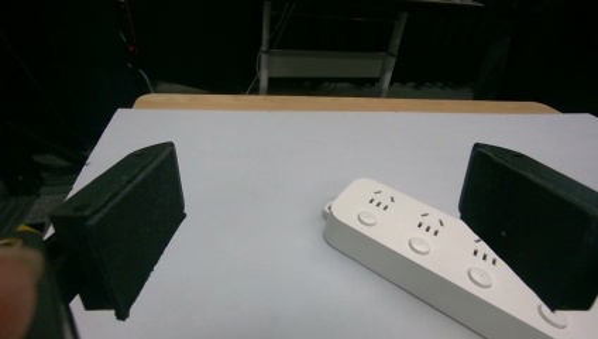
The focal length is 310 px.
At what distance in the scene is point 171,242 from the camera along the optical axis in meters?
0.244

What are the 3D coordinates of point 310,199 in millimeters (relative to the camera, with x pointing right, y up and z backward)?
(12, -30, -304)

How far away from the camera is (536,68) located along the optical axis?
1.256 meters

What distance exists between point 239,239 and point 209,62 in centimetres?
192.5

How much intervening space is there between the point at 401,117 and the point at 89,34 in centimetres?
126.7

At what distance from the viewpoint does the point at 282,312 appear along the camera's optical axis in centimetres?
20.5

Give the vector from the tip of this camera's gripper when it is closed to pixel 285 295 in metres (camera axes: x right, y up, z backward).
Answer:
(-0.019, -0.087, -0.104)

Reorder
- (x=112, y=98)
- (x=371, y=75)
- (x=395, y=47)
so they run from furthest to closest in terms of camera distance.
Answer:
(x=371, y=75), (x=395, y=47), (x=112, y=98)

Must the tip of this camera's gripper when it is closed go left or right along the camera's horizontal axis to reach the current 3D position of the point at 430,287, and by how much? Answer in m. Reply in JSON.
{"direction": "right", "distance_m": 0.082}

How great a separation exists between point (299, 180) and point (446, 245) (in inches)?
6.10

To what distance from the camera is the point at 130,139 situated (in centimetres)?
36.0

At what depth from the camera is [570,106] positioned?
1.112 meters

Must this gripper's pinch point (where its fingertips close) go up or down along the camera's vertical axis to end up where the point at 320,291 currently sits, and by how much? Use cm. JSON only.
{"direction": "down", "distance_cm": 8.6}

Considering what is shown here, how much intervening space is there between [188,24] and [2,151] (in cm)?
113.9

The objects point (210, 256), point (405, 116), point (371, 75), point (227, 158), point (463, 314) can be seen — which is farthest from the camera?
point (371, 75)

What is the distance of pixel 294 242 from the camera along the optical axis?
257 millimetres

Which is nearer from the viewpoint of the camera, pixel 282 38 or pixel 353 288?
pixel 353 288

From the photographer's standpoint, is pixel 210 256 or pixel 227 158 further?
pixel 227 158

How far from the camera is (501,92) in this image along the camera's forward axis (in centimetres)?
142.2

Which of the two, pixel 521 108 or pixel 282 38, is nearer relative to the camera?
pixel 521 108

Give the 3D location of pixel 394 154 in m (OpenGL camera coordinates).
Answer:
(0.122, 0.019, -0.394)

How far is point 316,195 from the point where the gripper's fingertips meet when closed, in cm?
20.1

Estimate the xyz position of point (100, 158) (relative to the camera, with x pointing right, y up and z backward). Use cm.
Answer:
(-21.1, 1.2, -32.3)

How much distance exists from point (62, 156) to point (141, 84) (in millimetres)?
645

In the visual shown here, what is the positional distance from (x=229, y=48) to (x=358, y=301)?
1959mm

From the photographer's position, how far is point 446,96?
2.533 metres

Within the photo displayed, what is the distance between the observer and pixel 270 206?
0.949 ft
